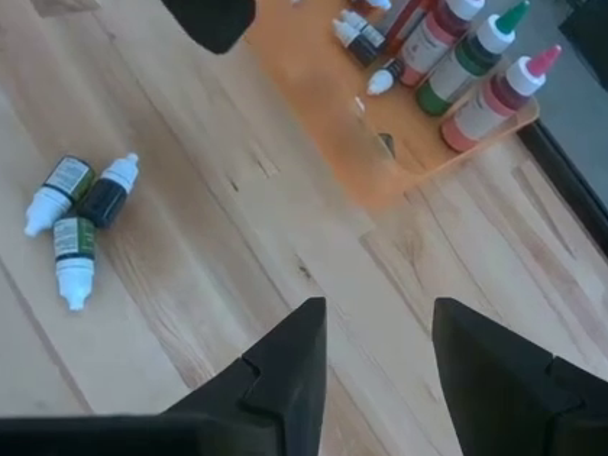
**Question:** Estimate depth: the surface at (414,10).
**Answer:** Close to 15.6 in.

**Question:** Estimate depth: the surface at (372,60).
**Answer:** Close to 16.3 in.

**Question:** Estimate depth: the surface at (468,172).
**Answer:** Close to 16.7 in.

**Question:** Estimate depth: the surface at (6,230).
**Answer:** Close to 10.3 in.

